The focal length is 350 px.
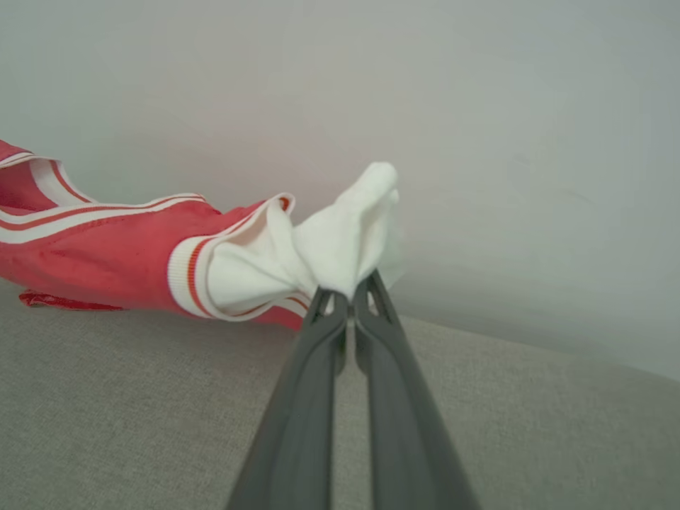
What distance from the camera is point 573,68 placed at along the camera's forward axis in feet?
0.876

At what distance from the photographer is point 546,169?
32.8cm

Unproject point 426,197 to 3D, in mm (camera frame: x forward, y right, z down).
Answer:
(379, 95, -64)

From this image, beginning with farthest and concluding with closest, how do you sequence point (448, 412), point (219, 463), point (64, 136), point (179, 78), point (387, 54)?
point (64, 136) > point (179, 78) > point (387, 54) > point (448, 412) > point (219, 463)

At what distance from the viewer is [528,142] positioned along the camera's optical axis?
1.031 feet

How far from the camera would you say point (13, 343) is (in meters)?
0.283

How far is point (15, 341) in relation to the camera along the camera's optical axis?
0.936 ft

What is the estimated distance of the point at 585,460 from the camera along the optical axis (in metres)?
0.230

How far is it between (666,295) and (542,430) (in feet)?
0.976

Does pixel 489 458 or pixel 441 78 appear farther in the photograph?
pixel 441 78

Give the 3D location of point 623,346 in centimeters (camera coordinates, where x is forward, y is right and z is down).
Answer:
(46.5, 39.6, 12.7)

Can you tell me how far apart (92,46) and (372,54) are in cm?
28.7

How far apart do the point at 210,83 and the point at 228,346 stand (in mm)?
256

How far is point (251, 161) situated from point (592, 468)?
0.410 metres

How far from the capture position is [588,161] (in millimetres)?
312

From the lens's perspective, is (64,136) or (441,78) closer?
(441,78)

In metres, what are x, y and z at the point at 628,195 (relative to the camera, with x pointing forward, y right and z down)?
(0.325, 0.283, -0.059)

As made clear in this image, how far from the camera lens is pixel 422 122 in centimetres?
32.4

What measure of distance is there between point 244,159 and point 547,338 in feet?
1.536

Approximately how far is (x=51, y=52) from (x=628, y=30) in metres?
0.540

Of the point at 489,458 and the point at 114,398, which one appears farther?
the point at 114,398

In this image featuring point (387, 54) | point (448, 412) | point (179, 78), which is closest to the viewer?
point (448, 412)

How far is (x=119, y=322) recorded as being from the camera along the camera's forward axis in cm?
30.4
